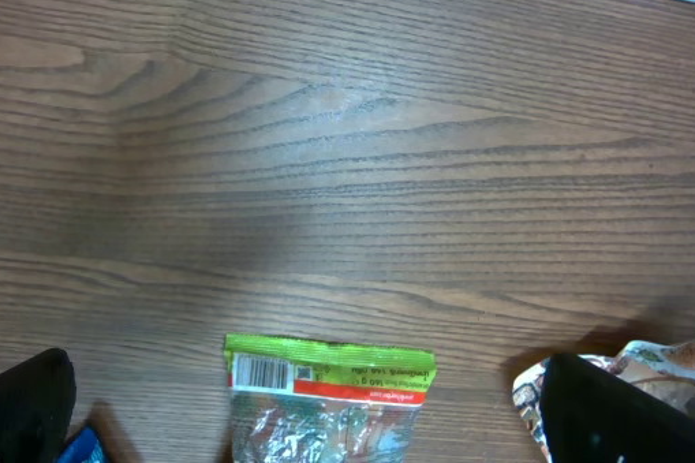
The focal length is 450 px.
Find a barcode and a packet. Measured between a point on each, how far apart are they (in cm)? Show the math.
Barcode: at (261, 373), depth ~ 27.5 cm
Packet: at (328, 396), depth ~ 27.3 cm
Gap across the image ~ 4.4 cm
Depth gap = 27.5 - 27.3 = 0.2 cm
Total distance = sqrt(gap across the image**2 + depth gap**2) = sqrt(4.4**2 + 0.2**2) = 4.4 cm
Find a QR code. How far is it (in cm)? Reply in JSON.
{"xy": [303, 369], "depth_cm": 28.2}
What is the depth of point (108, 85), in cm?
25.6
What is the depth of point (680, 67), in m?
0.30
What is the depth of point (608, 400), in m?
0.07
